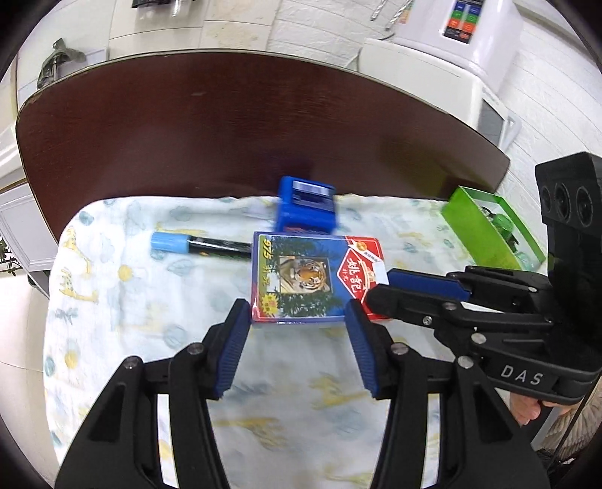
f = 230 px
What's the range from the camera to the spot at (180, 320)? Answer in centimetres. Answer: It's about 15.5 cm away.
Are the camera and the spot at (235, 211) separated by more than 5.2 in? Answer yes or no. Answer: Yes.
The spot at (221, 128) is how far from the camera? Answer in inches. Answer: Depth: 6.5 in.
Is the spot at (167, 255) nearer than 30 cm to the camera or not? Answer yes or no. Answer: Yes.
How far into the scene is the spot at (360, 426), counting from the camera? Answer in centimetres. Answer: Roughly 13.1 cm from the viewpoint.
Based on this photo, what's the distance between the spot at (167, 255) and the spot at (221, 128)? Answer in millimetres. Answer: About 122 mm apart.
